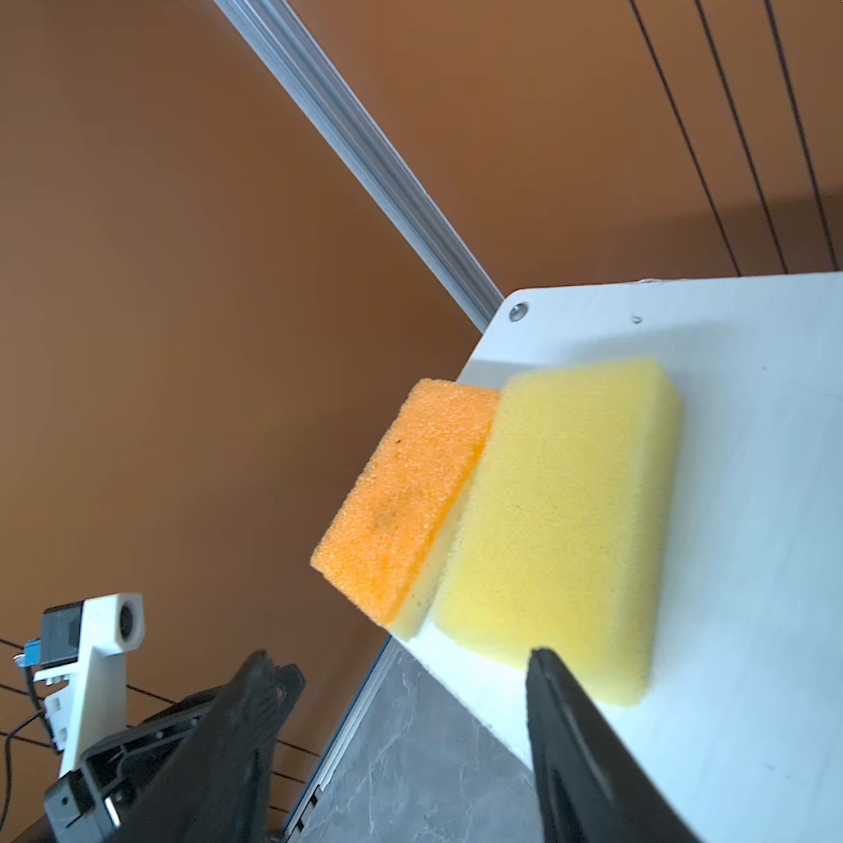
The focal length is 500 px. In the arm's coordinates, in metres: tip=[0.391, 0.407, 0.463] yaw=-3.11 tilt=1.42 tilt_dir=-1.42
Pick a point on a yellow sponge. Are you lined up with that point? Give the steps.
Yellow sponge: at (560, 527)
Going straight down, the gripper lands at: (617, 805)
Gap right in the image ≈ 0.016 m (measured parallel to the ground, though from here the point appears left of the landing spot)
Gap up in the image ≈ 0.067 m
Image right, in the arm's axes = (cos(yaw), sin(yaw)) = (cos(-3.11), sin(-3.11)) = (-1.000, -0.032)
Image up, in the arm's axes = (-sin(yaw), cos(yaw)) = (0.032, -1.000)
Move = gap right × image right + gap up × image up = 0.016 × (-1.000, -0.032) + 0.067 × (0.032, -1.000) = (-0.014, -0.068) m
New position = tip + move = (0.391, 0.407) + (-0.014, -0.068) = (0.377, 0.339) m
Distance to move = √((-0.014)² + (-0.068)²) = 0.069 m
Lined up (within 0.02 m)? 0.069 ≥ 0.02, so no
